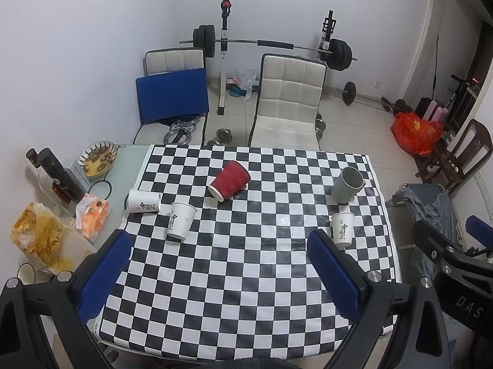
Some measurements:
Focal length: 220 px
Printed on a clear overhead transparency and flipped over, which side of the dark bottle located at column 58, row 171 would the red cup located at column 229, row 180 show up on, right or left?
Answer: left
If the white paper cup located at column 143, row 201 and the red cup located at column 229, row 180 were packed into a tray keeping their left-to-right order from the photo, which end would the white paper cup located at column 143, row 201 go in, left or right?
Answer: left
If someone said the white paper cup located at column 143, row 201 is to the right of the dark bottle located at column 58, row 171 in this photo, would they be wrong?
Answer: no
